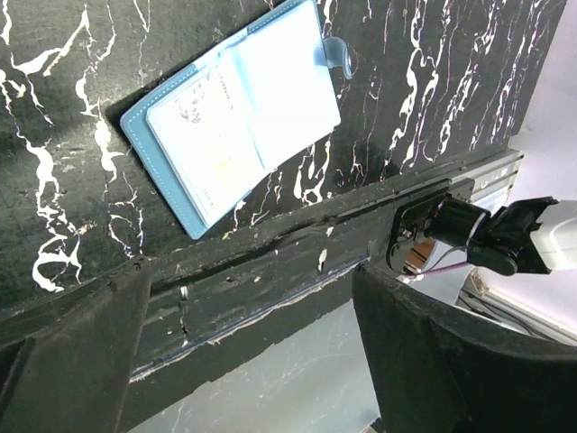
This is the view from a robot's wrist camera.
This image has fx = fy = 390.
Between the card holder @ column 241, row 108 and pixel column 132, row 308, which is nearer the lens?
pixel column 132, row 308
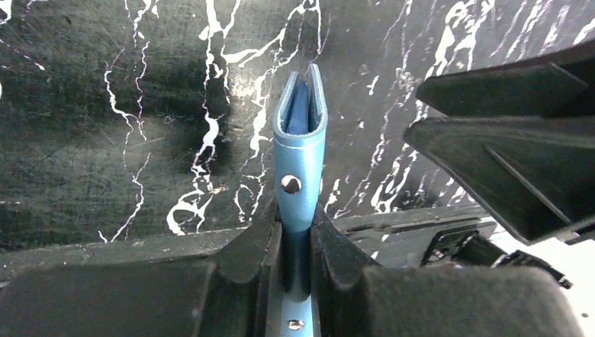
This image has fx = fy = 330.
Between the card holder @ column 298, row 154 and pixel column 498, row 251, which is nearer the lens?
card holder @ column 298, row 154
